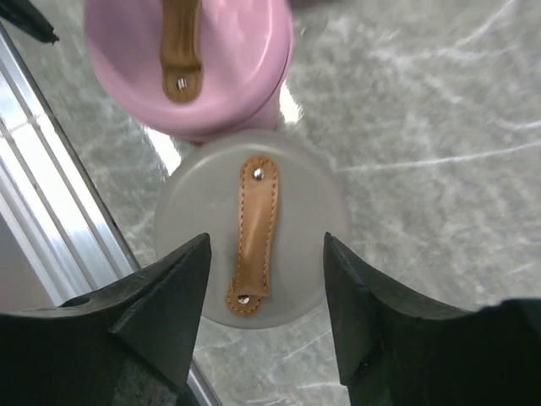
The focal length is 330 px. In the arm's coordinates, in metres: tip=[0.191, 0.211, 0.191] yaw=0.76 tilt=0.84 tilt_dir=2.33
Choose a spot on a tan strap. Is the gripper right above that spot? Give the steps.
Tan strap: pixel (248, 289)
Going straight down, the gripper lands at: (266, 238)
Error right in the picture ~ -0.008 m
Error up in the picture ~ -0.026 m
Picture right, in the arm's axes = (cos(yaw), sin(yaw)) = (cos(0.76), sin(0.76)) = (0.725, 0.689)
Picture up, in the arm's axes = (-sin(yaw), cos(yaw)) = (-0.689, 0.725)
Move = error right * picture right + error up * picture up = -0.008 * (0.725, 0.689) + (-0.026) * (-0.689, 0.725) = (0.012, -0.024) m
Target = tip + move = (0.191, 0.211) + (0.012, -0.024) = (0.203, 0.187) m
Length of the move = sqrt(0.012**2 + (-0.024)**2) = 0.027 m
Lined up (within 0.02 m)? 0.027 >= 0.02, so no
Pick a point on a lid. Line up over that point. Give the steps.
Lid: pixel (198, 202)
Going straight down, the gripper lands at: (266, 238)
Error right in the picture ~ -0.035 m
Error up in the picture ~ 0.017 m
Picture right, in the arm's axes = (cos(yaw), sin(yaw)) = (cos(0.76), sin(0.76)) = (0.725, 0.689)
Picture up, in the arm's axes = (-sin(yaw), cos(yaw)) = (-0.689, 0.725)
Move = error right * picture right + error up * picture up = -0.035 * (0.725, 0.689) + 0.017 * (-0.689, 0.725) = (-0.037, -0.012) m
Target = tip + move = (0.191, 0.211) + (-0.037, -0.012) = (0.154, 0.199) m
Length of the move = sqrt((-0.037)**2 + (-0.012)**2) = 0.039 m
Lined up before the move (within 0.02 m)? 0.039 >= 0.02, so no
